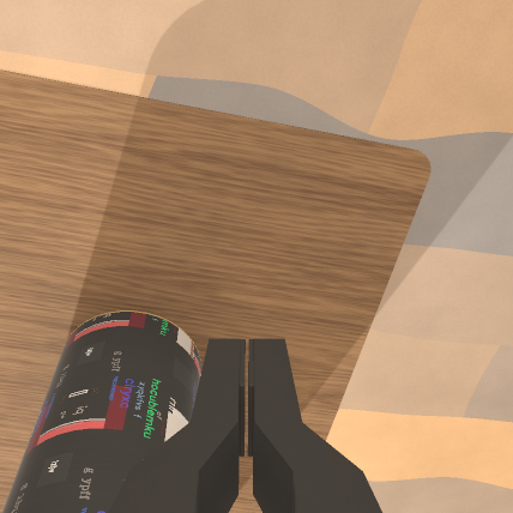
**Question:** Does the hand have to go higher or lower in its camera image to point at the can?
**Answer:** down

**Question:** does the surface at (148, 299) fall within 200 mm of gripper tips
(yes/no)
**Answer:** yes

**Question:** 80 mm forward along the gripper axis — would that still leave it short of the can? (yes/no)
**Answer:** no

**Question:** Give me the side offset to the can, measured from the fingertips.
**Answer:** 52 mm to the left

